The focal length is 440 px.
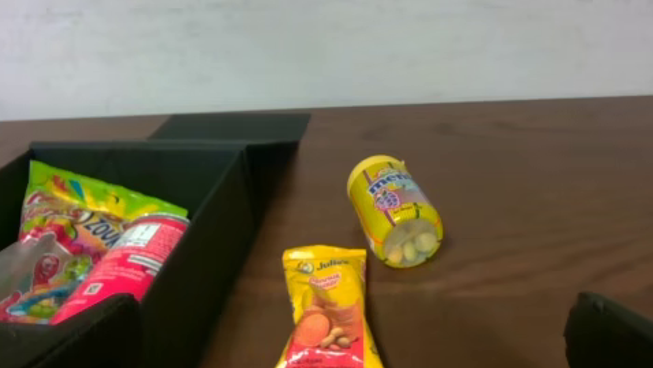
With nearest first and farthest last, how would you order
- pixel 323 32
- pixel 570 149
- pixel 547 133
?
pixel 570 149 < pixel 547 133 < pixel 323 32

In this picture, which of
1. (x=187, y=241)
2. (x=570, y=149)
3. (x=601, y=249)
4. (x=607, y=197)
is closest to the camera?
(x=187, y=241)

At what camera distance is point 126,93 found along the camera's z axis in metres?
0.633

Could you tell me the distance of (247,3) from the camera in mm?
550

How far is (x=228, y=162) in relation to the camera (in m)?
0.369

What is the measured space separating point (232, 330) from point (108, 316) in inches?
9.23

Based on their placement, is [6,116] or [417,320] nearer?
[417,320]

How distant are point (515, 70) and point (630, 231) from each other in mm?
286

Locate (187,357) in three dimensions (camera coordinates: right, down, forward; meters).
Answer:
(-0.084, 0.105, 0.278)

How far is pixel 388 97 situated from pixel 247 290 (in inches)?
14.18

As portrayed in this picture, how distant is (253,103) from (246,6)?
13.2 centimetres

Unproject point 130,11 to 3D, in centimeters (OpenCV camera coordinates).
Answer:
(-25.0, -22.1, 56.9)

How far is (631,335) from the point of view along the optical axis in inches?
2.83

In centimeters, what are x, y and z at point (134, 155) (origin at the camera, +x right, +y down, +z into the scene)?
(-15.9, -2.4, 37.6)

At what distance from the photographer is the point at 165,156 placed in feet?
1.226

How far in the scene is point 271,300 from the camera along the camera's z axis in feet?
1.080

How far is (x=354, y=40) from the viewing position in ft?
1.851

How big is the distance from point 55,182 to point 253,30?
11.96 inches

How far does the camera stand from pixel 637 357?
69 mm

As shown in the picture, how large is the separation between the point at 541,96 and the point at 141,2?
53.9 centimetres

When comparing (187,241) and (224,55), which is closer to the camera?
(187,241)

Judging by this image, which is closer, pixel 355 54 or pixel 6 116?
pixel 355 54

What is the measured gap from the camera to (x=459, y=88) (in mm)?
586
